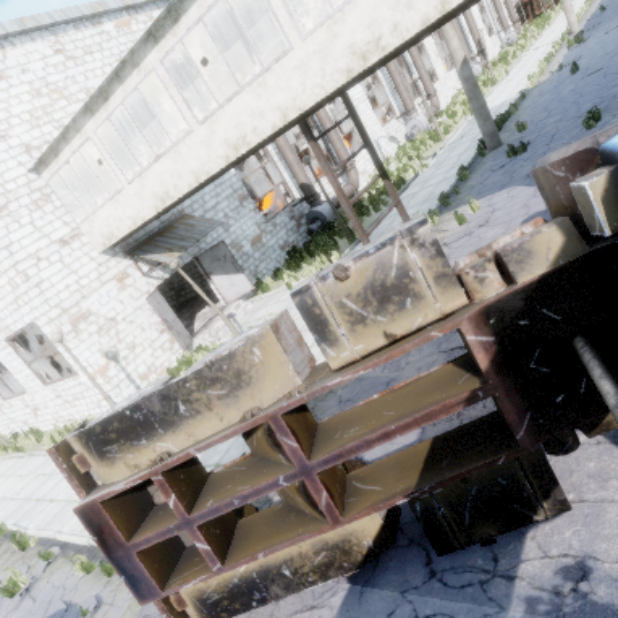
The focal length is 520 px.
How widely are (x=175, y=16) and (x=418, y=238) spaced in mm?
9033

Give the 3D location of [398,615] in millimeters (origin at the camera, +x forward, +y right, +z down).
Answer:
(4841, 877, 3028)

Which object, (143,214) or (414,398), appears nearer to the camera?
(414,398)

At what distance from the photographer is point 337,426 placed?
550 cm

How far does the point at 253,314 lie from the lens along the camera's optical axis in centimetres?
1828

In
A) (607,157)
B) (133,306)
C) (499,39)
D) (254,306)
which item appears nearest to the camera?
(607,157)

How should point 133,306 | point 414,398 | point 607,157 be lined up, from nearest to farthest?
point 607,157 → point 414,398 → point 133,306

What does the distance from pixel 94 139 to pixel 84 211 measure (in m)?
2.56

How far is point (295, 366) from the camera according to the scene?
533 cm

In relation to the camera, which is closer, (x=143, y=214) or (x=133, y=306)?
(x=143, y=214)

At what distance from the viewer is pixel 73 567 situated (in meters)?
8.54

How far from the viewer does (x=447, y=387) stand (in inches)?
196

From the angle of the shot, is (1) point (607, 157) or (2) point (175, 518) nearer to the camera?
(1) point (607, 157)

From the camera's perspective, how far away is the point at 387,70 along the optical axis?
1307 inches

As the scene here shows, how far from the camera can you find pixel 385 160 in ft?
98.2

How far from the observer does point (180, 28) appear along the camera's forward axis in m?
11.1

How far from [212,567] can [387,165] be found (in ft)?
83.8

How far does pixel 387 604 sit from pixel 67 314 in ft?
43.5

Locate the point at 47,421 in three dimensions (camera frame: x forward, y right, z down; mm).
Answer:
(19562, -10408, 4506)

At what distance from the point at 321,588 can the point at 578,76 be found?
953 inches

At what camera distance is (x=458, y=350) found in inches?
345

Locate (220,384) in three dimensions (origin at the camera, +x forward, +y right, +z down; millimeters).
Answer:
(5128, -903, 779)

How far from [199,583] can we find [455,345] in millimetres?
5557
